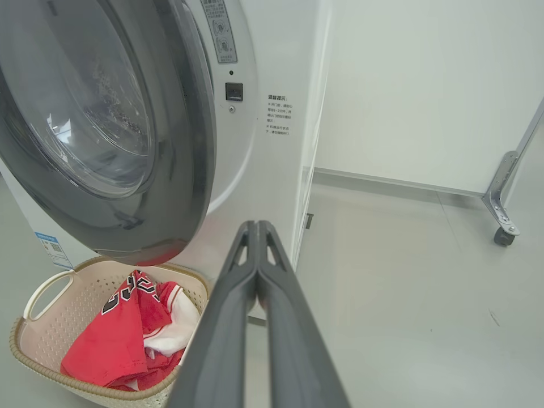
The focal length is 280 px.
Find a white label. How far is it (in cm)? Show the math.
Pixel: (280, 108)
Edges: (277, 135), (281, 95)
Apparent span = √((281 - 277)² + (135 - 95)²) = 40 px
Physical span ≈ 4.5 cm
Distance from the camera = focal length × physical span / apparent span = 280 × 4.5 / 40 = 31.5 cm
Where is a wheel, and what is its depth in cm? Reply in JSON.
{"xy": [504, 238], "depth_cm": 78.0}
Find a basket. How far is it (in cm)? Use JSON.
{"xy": [43, 336], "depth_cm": 46.0}
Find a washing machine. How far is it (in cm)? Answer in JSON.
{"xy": [156, 85], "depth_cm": 24.2}
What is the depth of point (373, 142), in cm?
89.6
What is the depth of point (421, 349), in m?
0.549
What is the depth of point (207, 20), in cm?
30.8
